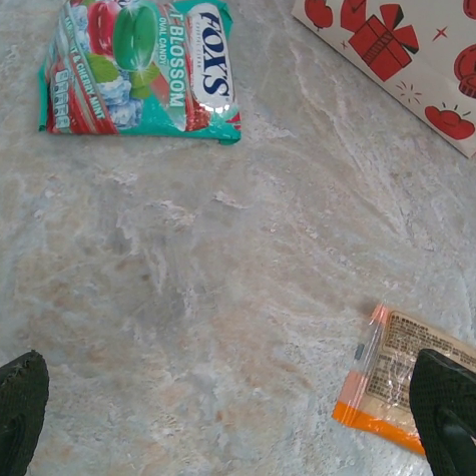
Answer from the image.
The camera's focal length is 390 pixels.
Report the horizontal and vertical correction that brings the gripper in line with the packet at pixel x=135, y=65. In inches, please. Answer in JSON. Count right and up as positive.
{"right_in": -2.6, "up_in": 2.1}
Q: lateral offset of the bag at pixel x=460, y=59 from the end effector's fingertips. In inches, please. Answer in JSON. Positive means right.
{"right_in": 6.4}
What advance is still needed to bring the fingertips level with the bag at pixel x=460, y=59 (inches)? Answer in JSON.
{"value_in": 9.0}
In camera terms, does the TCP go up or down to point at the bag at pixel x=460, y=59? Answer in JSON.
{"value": "up"}
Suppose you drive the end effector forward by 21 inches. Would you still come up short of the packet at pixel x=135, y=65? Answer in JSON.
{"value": false}
